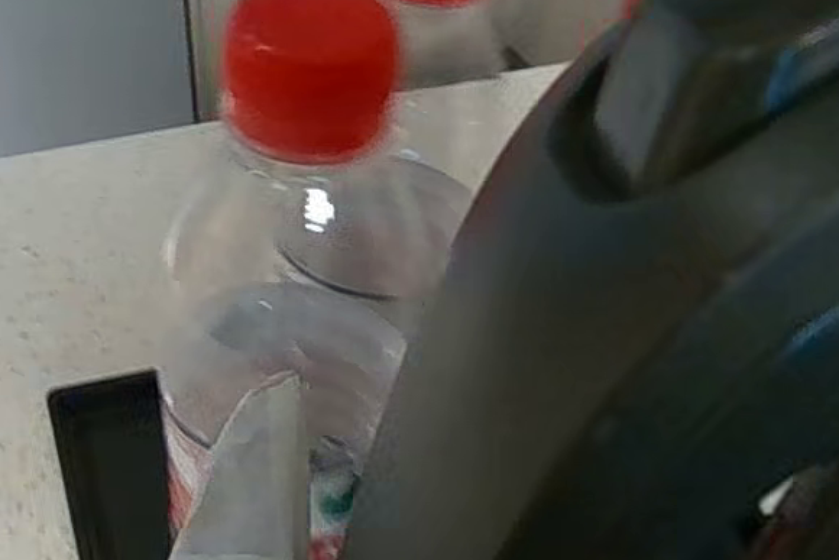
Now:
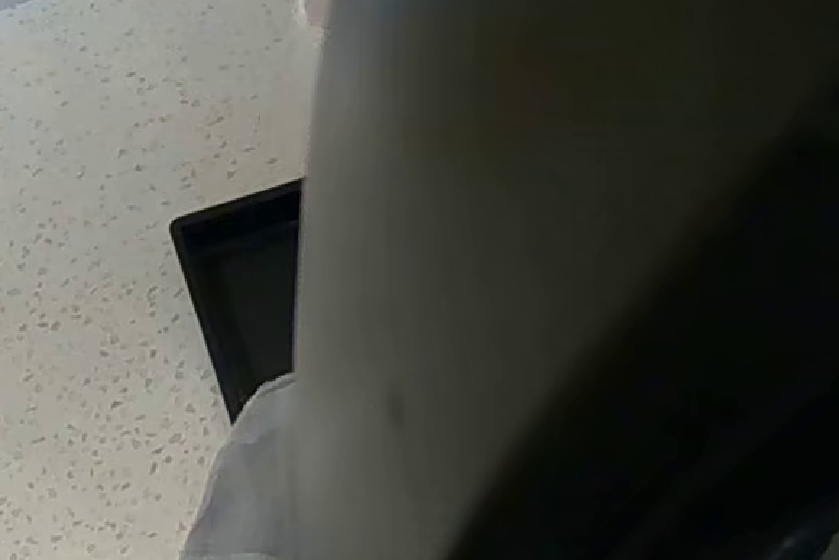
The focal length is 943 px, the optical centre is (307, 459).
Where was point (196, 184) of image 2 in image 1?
[74, 356]
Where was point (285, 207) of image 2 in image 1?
[149, 388]
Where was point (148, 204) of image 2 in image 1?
[29, 369]
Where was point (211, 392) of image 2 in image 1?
[68, 547]
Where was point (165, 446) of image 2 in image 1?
out of view
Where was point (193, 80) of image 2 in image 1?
[82, 261]
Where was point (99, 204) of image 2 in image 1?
out of view
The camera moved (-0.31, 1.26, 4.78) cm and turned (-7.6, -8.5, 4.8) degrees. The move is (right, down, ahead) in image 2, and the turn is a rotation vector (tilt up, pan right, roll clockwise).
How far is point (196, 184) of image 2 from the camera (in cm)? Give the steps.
In image 1: (74, 356)
Lens distortion: small
Corrected for the turn = (74, 356) rotated by (7.6, 8.5, -4.8) degrees = (202, 245)
Disparity in y = 245 - 184 = 61 px
Pixels from centre = 245 - 459 = -214 px
Depth = (focal length * move down - pixels from centre * move ahead) / disparity = (943 * 1.26 - (-214) * 4.78) / 61 = (1188.18 - (-1022.92)) / 61 = 2211.1 / 61 = 36.2 cm
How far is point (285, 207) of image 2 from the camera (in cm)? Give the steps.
In image 1: (149, 388)
Lens distortion: small
Corrected for the turn = (149, 388) rotated by (7.6, 8.5, -4.8) degrees = (278, 270)
Disparity in y = 270 - 207 = 63 px
Pixels from centre = 270 - 459 = -189 px
Depth = (focal length * move down - pixels from centre * move ahead) / disparity = (943 * 1.26 - (-189) * 4.78) / 63 = (1188.18 - (-903.42)) / 63 = 2091.6 / 63 = 33.2 cm
